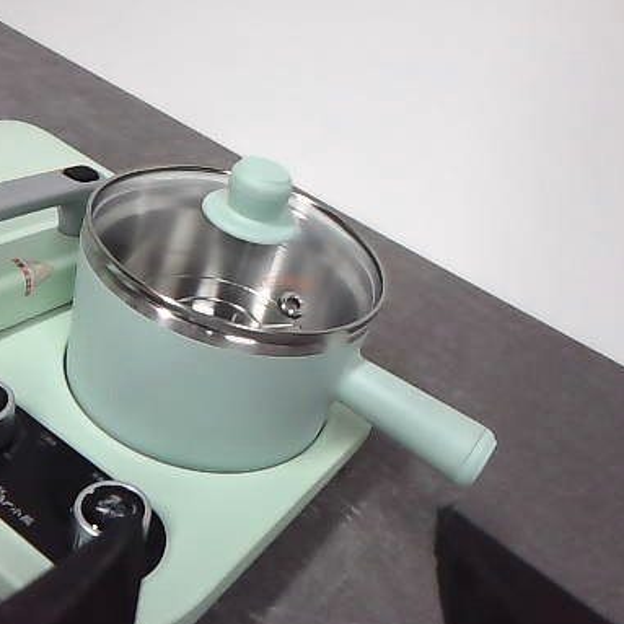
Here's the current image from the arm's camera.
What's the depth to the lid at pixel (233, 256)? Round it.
39 cm
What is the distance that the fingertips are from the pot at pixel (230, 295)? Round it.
31 cm
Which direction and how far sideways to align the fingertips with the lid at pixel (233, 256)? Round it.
left: 3 cm
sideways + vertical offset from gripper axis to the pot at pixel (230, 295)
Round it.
left: 3 cm, down: 5 cm
